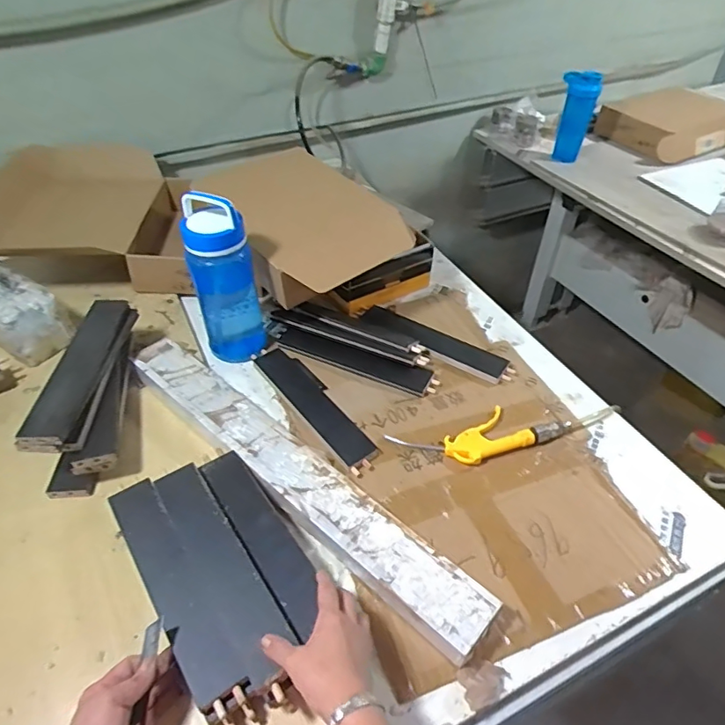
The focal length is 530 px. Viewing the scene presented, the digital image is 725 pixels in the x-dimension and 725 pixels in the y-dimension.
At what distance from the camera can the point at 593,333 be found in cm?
214.5

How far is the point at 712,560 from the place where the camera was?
2.218 ft

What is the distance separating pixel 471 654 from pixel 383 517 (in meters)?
0.178

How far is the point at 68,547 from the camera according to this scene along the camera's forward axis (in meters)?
0.656

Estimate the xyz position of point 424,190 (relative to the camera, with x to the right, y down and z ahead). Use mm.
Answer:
(207, -573, 1754)

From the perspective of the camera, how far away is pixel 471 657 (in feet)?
1.890

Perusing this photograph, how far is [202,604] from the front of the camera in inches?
22.13

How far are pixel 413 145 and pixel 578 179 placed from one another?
502mm

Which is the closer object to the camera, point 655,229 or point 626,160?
point 655,229

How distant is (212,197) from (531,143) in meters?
1.205

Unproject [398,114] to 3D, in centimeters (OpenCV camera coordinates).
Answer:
(10.3, -71.8, 152.8)

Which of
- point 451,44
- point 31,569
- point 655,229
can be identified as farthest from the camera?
point 451,44

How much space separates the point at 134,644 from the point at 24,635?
118mm

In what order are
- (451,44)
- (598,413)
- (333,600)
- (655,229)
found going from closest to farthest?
(333,600), (598,413), (655,229), (451,44)

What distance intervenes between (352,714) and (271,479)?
0.315 meters

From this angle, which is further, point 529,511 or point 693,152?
point 693,152

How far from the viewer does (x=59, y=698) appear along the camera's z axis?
0.543 metres

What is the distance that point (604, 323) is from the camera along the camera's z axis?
6.804ft

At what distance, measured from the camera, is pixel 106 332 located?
785 millimetres

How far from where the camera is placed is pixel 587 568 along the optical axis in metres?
0.662

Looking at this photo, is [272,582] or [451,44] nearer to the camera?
[272,582]

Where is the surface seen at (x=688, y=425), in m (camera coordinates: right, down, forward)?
(1.165, 0.225, 1.883)

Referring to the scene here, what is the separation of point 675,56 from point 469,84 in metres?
0.876
